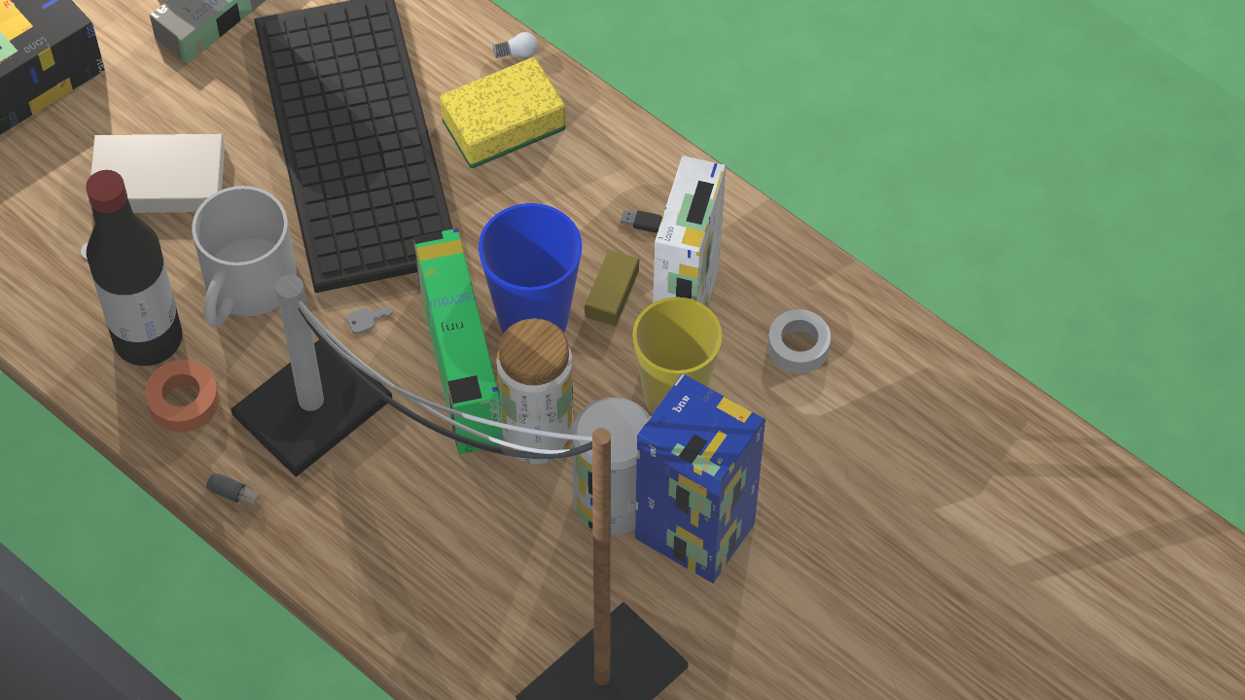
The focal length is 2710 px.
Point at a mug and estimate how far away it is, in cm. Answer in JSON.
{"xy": [242, 252], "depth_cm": 237.6}
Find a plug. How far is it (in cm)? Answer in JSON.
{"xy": [232, 490], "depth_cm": 224.5}
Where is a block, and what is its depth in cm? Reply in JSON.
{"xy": [612, 288], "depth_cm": 233.9}
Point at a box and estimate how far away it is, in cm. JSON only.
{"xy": [457, 334], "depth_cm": 224.3}
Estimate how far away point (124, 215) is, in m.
2.157
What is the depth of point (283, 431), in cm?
227.2
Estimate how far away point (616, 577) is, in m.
2.221
